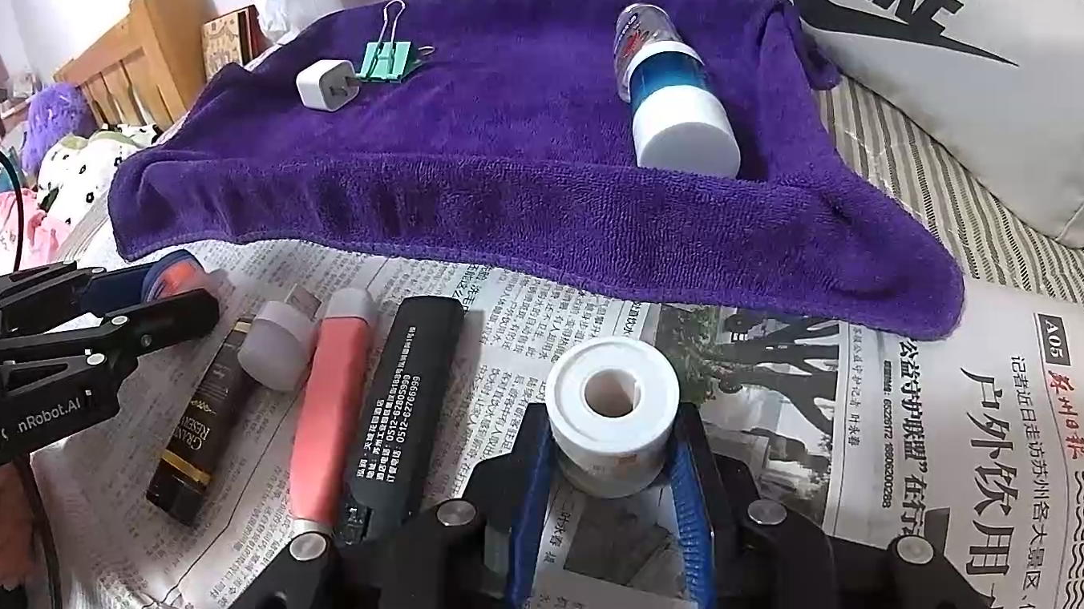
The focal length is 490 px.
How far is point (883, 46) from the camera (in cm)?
21.1
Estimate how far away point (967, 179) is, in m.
0.200
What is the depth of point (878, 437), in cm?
11.8
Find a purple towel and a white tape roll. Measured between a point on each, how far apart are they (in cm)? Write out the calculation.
Purple towel: at (763, 244), depth ≈ 13.5 cm
White tape roll: at (612, 395), depth ≈ 11.0 cm
Difference in the image plane ≈ 5.7 cm
Depth difference = 13.5 − 11.0 = 2.5 cm
Distance = √(difference in the image plane² + depth difference²) = √(5.7² + 2.5²) = 6.2 cm
